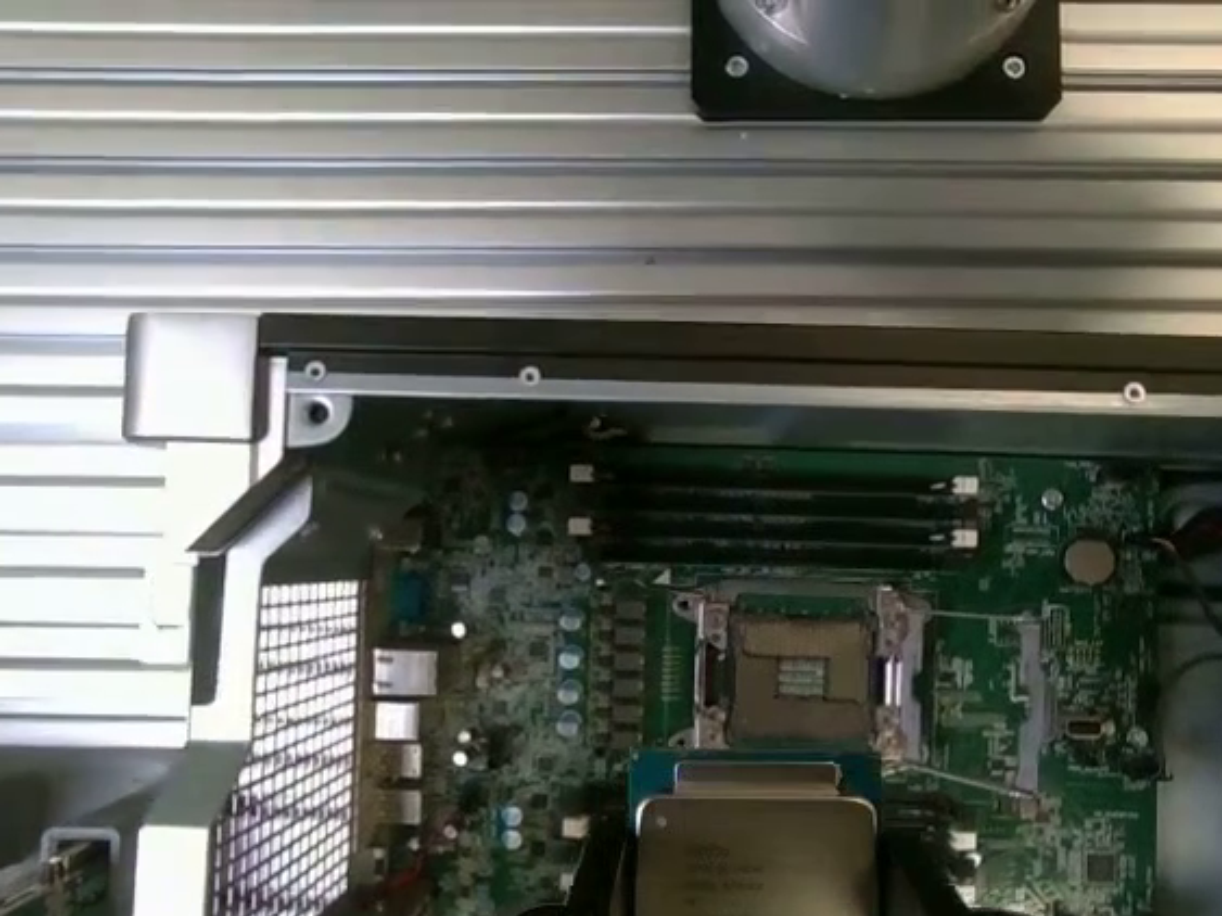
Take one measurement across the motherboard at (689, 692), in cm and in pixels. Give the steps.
Real span ≈ 30.5 cm
Endpoints: (374, 685), (1155, 704)
Apparent span = √((1155 - 374)² + (704 - 685)²) = 781 px
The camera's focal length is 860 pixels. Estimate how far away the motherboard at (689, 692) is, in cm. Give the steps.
Depth = focal length × real span / apparent span = 860 × 30.5 / 781 = 33.6 cm
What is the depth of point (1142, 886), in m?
0.338
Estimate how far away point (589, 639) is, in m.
0.345
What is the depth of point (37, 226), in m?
0.379
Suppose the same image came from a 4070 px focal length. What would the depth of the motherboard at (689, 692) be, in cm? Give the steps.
Depth = focal length × real span / apparent span = 4070 × 30.5 / 781 = 158.9 cm
